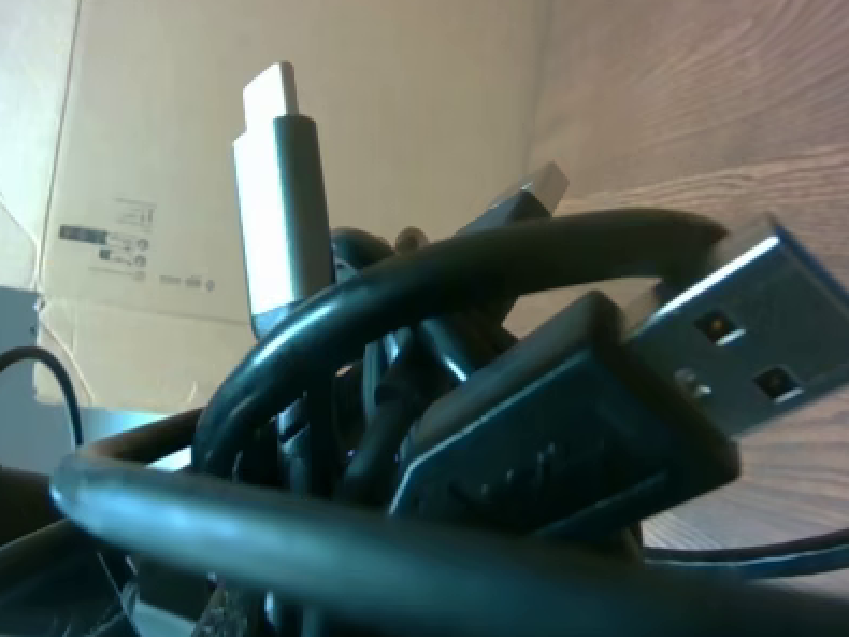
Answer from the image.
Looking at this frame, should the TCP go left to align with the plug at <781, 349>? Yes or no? no
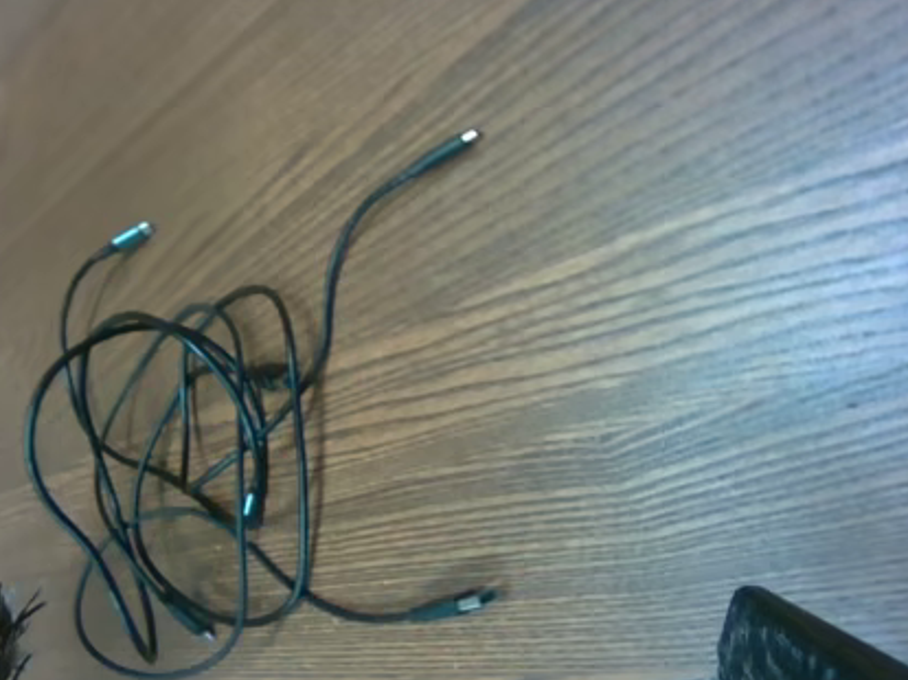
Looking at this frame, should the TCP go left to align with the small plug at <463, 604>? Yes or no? no
